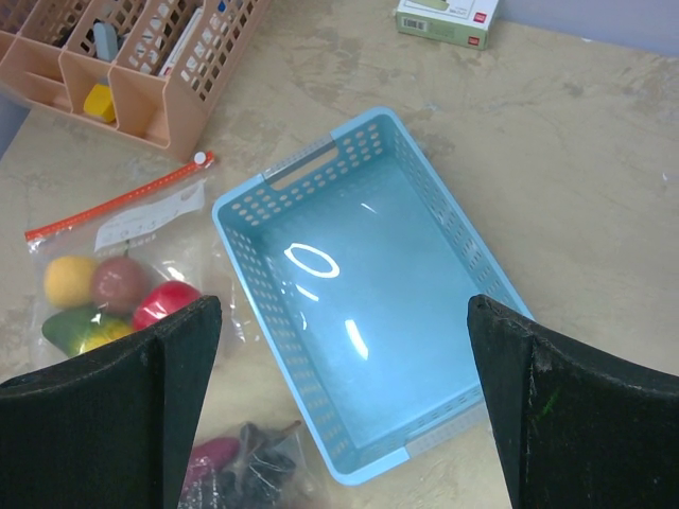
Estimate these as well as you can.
Determine if the yellow lemon at (69, 275) is positioned left of the end effector. Yes or no?
yes

Which way to the blue basket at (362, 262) from the tool tip, left or right?
right

Give the depth of the yellow lemon at (69, 275) relative to the camera. Use cm. Roughly is fine. Write numbers in words.
forty-seven centimetres

